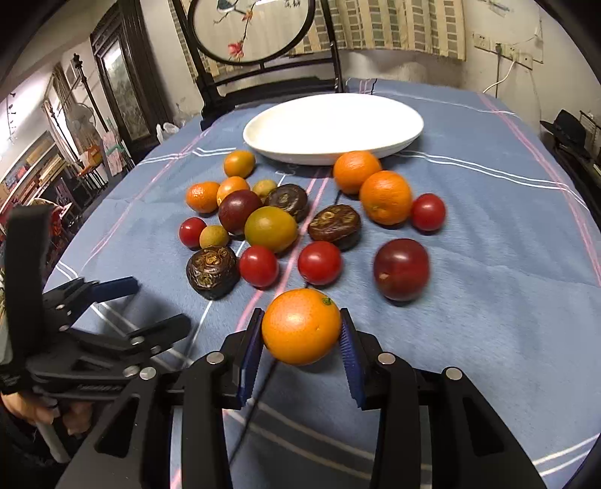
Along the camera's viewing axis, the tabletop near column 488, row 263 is 5.5 inches out.
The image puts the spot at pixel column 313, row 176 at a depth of 9.7 inches.
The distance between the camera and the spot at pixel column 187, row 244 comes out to 8.1 inches.
